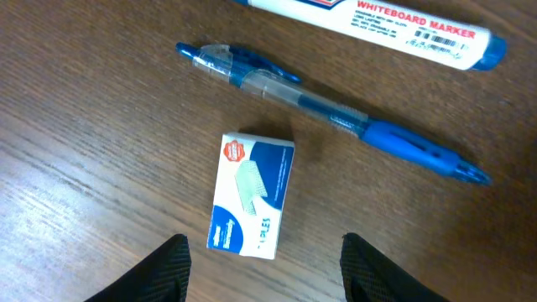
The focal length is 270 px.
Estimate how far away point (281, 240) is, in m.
0.135
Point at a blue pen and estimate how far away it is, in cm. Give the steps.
Location: (228, 62)
Endpoints: (200, 48), (487, 184)
Span in the image = sqrt((487 - 200)**2 + (184 - 48)**2) = 318 px
Physical span ~ 13.7 cm
Distance from the camera = focal length * physical span / span in the image = 270 * 13.7 / 318 = 11.6 cm
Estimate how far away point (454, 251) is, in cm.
12.7
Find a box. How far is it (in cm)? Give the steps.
Location: (256, 156)
Endpoints: (240, 254), (259, 136)
Span in the image = sqrt((259 - 240)**2 + (254 - 136)**2) = 120 px
Physical span ~ 5.3 cm
Distance from the camera = focal length * physical span / span in the image = 270 * 5.3 / 120 = 11.9 cm
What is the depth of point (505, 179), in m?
0.122
